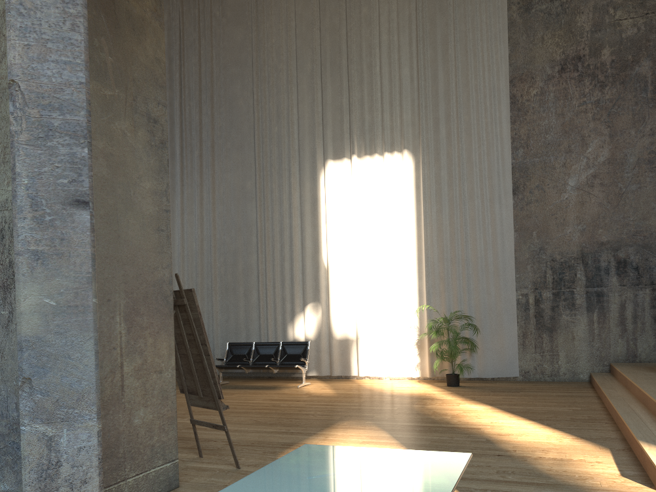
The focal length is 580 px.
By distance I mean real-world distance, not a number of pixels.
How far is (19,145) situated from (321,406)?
6214mm

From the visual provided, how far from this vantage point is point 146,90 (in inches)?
171

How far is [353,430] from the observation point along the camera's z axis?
20.3 feet

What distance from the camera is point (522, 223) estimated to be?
1062 centimetres

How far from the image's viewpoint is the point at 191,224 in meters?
13.0

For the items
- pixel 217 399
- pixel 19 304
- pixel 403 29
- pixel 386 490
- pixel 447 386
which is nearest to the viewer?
pixel 386 490

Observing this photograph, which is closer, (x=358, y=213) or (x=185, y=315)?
(x=185, y=315)

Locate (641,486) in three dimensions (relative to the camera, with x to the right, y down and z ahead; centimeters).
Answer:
(223, 170, 391)

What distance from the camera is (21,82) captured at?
259cm

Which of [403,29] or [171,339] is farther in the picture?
[403,29]

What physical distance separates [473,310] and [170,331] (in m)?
7.44

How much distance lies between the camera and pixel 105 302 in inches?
146

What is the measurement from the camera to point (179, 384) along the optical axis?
5.15 metres

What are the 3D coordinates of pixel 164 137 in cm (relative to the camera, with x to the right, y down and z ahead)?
(-124, -81, 449)

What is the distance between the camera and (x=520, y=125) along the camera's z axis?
35.6 feet

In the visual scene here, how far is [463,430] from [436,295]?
197 inches

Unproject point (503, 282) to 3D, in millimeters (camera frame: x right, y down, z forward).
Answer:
(3185, 658, 10459)

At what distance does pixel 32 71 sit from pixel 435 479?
98.1 inches

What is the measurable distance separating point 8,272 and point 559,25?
405 inches

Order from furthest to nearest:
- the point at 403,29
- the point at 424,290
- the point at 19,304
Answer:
the point at 403,29 → the point at 424,290 → the point at 19,304

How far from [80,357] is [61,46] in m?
1.38

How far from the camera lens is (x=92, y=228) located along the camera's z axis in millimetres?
2636

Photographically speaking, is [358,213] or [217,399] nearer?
[217,399]
